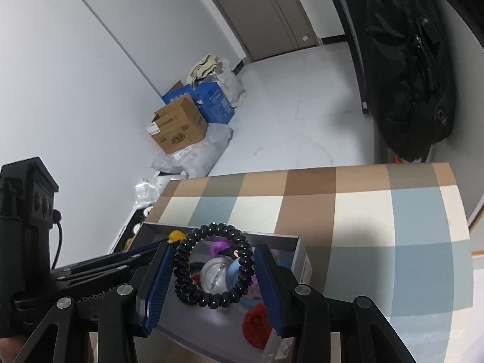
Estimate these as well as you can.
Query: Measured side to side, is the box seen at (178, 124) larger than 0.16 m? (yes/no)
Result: Yes
